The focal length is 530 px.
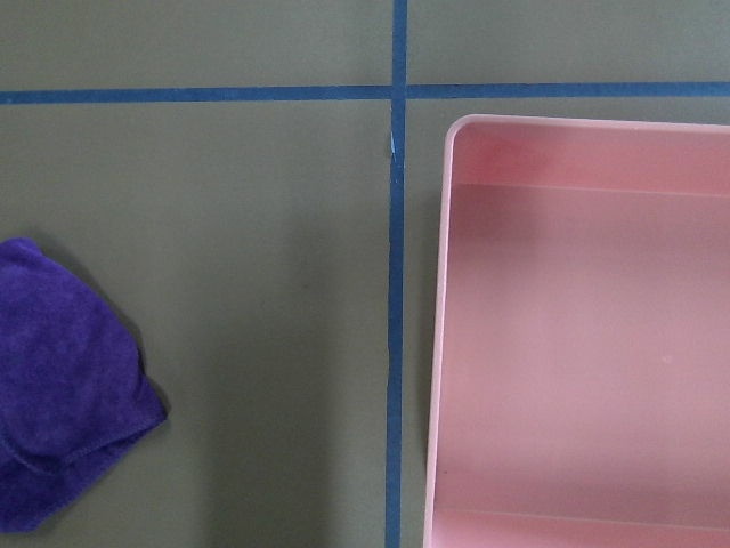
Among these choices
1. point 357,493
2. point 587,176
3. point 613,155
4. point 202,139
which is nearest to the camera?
point 613,155

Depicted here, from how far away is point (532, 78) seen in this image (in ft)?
1.215

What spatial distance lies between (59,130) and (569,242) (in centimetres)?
37.5

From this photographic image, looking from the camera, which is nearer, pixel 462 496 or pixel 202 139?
pixel 462 496

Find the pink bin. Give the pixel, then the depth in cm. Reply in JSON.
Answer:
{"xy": [570, 344], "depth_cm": 35.4}

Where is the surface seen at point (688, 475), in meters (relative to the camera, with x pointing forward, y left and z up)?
(0.344, -0.210, -0.133)

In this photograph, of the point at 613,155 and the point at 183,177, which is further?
the point at 183,177

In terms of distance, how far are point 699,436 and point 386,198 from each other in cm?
26.1

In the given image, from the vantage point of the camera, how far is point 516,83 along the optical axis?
0.371m

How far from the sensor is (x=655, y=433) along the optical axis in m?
0.346

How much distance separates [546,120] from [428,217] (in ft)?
0.397

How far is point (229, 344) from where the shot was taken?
371 mm

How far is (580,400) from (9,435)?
37.9 centimetres

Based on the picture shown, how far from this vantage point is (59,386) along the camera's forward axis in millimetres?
355

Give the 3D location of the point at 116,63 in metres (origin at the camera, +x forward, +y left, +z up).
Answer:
(0.390, 0.185, 0.155)

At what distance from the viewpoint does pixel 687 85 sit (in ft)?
1.194

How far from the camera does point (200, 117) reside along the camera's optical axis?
15.08 inches

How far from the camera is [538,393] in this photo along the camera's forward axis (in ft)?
1.158
